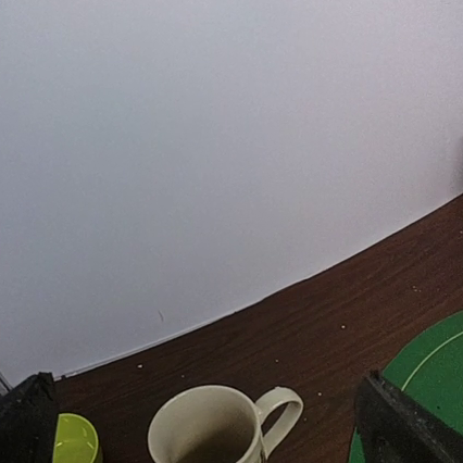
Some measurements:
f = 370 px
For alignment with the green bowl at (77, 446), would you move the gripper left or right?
Horizontally, the green bowl is offset from the gripper to the left.
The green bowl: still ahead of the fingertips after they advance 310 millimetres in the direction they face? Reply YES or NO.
NO
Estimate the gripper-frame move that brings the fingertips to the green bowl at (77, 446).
The fingertips will meet the green bowl at (77, 446) after a gripper-frame move of 162 millimetres left, 341 millimetres down and 157 millimetres forward.
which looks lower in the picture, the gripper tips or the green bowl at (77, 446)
The green bowl at (77, 446) is lower in the picture.
